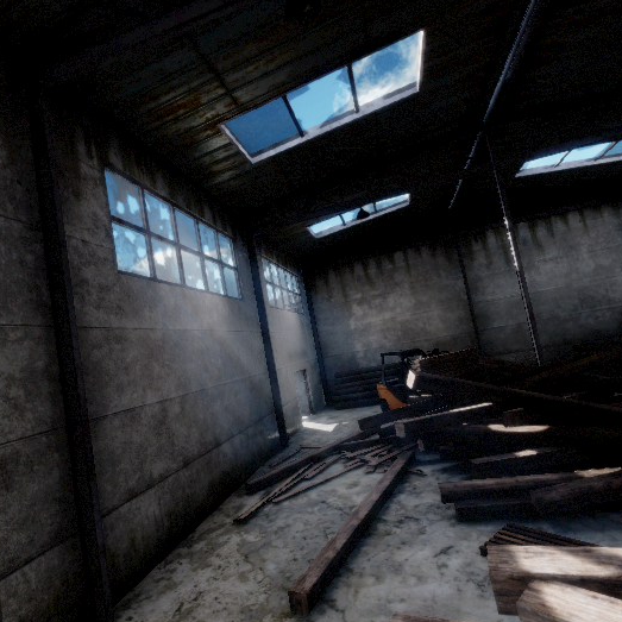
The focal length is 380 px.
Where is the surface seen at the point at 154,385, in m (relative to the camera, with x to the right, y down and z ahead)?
(-2.83, 1.35, 6.70)

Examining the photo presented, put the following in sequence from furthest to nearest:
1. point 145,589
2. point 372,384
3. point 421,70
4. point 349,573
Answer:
point 372,384, point 421,70, point 145,589, point 349,573

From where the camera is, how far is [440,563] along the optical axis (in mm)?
4812

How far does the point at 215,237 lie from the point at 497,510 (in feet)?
29.9

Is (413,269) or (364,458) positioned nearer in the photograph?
(364,458)

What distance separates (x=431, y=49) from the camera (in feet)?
26.3

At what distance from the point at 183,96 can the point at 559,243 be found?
17968 millimetres

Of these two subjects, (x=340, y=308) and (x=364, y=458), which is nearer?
(x=364, y=458)

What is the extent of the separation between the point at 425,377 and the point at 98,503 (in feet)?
15.7

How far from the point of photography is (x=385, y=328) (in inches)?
782

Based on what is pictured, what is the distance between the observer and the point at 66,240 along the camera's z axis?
5134 mm

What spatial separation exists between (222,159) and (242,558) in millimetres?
8582

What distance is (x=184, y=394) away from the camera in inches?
299

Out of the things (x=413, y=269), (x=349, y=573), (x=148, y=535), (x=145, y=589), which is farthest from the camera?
(x=413, y=269)

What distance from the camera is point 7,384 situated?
4.19 m

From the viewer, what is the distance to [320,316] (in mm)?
20676

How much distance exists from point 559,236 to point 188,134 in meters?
17.5

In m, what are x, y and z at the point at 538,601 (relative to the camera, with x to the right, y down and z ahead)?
(1.04, 1.33, 1.75)

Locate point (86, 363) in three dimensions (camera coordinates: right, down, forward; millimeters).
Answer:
(-3244, 757, 5339)

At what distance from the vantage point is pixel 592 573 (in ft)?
5.98

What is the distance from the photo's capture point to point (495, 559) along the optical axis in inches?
80.7

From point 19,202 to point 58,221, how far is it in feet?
1.54

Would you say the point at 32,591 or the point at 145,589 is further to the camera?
the point at 145,589
